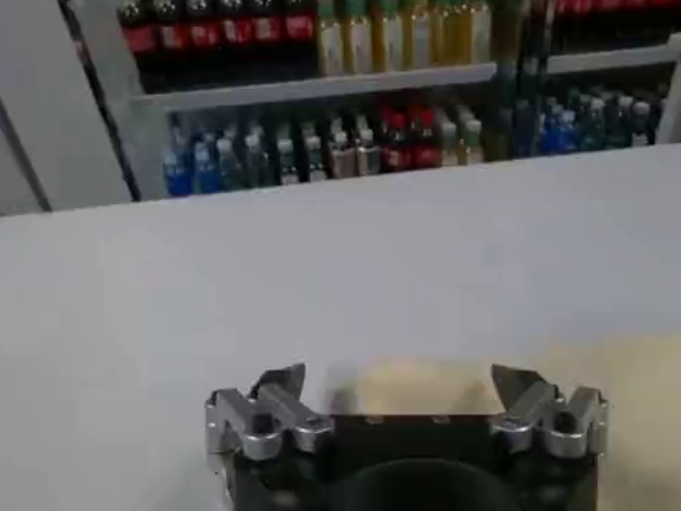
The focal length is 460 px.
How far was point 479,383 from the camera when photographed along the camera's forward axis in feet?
0.748

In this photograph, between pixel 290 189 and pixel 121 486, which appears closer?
pixel 121 486

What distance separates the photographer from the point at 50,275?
354mm

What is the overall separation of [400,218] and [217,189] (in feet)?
3.066

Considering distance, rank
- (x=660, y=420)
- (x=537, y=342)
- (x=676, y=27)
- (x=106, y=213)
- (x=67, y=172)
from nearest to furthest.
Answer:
(x=660, y=420) < (x=537, y=342) < (x=106, y=213) < (x=676, y=27) < (x=67, y=172)

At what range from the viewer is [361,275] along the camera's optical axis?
31.7 cm

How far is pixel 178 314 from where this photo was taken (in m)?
0.300

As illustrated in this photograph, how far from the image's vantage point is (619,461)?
0.186 metres

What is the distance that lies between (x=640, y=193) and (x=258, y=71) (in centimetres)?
95.6

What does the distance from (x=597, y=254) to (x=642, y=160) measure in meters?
0.190

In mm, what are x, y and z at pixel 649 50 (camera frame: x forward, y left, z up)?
(1097, -777, 515)

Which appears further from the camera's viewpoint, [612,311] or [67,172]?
[67,172]

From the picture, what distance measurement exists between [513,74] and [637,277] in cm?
92.6

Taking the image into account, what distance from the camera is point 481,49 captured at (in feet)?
3.645

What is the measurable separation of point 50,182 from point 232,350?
1921 mm

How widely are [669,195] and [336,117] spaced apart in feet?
3.439

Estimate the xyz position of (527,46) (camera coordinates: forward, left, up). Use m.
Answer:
(1.027, -0.431, 0.480)

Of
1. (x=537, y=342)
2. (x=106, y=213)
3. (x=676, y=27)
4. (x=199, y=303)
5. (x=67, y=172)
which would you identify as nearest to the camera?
(x=537, y=342)

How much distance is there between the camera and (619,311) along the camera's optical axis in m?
0.262

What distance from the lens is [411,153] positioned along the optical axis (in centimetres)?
122.2

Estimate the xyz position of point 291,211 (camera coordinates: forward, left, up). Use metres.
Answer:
(0.404, 0.041, 0.038)

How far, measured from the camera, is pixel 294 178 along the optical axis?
1228 millimetres

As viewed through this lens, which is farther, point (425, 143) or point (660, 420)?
point (425, 143)
